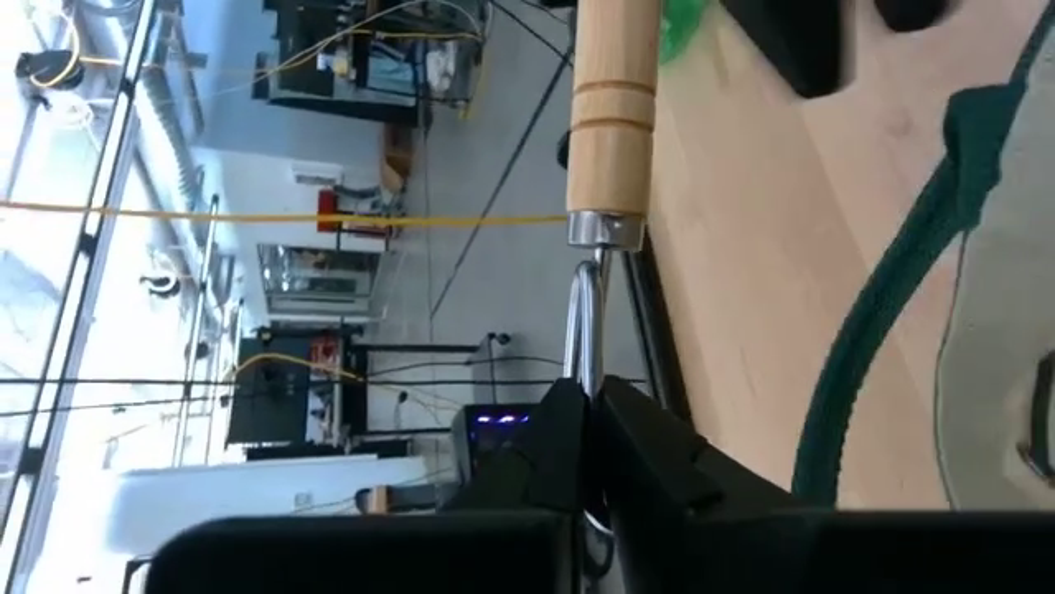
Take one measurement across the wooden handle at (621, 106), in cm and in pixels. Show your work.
Real size ≈ 1.5 cm
Edges: (572, 103), (652, 108)
Size in the image = √((652 − 572)² + (108 − 103)²) = 80 px
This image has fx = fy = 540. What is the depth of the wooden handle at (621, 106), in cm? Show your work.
Distance from the camera = focal length × real size ÷ size in the image = 540 × 1.5 ÷ 80 = 10.1 cm
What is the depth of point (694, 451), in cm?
7.3
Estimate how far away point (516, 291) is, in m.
3.143
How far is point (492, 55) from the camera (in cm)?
390.5
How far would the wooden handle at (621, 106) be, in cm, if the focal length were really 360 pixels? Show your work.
Distance from the camera = focal length × real size ÷ size in the image = 360 × 1.5 ÷ 80 = 6.8 cm
